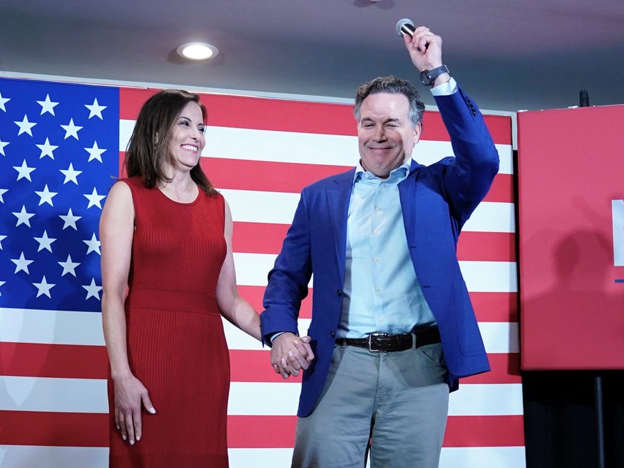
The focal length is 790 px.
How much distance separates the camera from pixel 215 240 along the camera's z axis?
2.32m

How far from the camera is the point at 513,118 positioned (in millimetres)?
4644

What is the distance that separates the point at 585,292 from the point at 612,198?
46cm

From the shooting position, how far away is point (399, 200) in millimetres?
2029

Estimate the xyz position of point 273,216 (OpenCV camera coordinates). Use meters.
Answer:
(-0.19, -0.08, 3.86)

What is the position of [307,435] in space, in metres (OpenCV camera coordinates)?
(-0.01, 0.49, 1.92)

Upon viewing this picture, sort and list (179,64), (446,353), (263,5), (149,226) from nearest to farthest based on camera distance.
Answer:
(446,353), (149,226), (263,5), (179,64)

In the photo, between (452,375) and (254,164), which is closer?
(452,375)

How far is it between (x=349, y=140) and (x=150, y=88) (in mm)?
997

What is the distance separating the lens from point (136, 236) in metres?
2.22

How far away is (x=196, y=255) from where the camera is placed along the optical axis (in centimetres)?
225

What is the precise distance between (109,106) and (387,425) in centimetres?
243

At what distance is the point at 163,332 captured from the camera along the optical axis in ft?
7.12

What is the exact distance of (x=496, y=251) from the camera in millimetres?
3979

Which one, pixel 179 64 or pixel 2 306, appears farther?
pixel 179 64

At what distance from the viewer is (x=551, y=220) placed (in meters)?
3.68

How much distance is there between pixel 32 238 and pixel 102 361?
2.08 ft

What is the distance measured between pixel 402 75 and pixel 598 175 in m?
1.25

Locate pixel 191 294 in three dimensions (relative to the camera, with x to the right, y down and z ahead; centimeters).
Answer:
(-34, 17, 224)

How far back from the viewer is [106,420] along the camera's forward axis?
3.57 meters

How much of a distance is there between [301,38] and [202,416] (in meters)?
2.20

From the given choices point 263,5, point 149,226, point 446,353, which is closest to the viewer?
point 446,353
